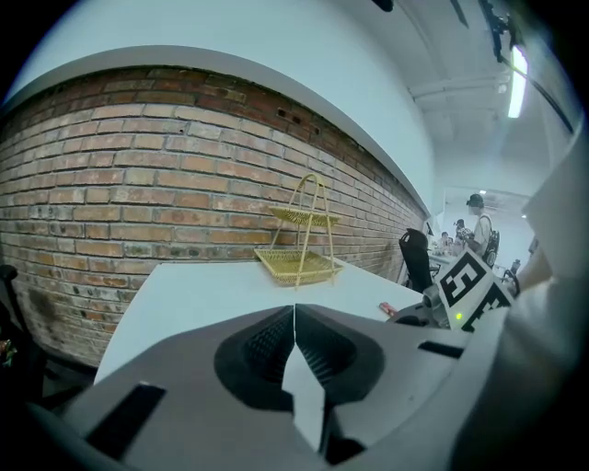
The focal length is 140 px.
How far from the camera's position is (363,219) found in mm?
896

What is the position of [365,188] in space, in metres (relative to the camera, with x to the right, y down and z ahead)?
(0.489, -0.329, 0.852)

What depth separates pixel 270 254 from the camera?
53.2 cm

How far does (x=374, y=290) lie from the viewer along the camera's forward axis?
418 mm

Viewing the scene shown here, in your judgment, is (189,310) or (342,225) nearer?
(189,310)

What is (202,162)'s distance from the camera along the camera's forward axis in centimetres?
37.5

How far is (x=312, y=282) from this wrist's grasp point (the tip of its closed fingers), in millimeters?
337

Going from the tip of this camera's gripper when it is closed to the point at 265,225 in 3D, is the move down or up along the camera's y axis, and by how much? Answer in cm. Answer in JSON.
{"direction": "up", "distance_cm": 9.6}

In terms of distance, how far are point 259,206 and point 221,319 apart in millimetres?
397

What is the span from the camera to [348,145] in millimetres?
694

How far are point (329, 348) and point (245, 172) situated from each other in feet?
1.723

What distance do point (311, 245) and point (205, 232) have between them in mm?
469

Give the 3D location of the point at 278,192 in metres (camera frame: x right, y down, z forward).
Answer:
(-0.061, -0.176, 0.539)

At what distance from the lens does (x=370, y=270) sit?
3.707 feet

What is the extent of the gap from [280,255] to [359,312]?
1.145 ft

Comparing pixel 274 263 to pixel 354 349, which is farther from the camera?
pixel 274 263

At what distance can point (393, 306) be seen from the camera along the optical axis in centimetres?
31.9

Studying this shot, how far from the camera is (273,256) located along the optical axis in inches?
21.11

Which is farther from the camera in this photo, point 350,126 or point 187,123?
point 350,126

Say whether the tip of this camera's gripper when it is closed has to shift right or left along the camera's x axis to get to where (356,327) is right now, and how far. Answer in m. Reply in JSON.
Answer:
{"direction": "right", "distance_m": 0.025}

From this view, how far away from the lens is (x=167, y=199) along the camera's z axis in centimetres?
34.0

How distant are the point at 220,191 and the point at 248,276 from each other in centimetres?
29.7

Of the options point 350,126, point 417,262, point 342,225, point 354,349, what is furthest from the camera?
point 417,262

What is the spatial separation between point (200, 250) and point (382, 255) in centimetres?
143.5

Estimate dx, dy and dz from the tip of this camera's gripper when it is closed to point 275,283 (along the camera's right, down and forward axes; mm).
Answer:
(-61, 86, 285)

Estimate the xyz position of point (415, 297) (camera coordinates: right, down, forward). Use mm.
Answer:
(421, 211, 366)

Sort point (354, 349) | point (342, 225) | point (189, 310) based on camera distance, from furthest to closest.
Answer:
point (342, 225), point (189, 310), point (354, 349)
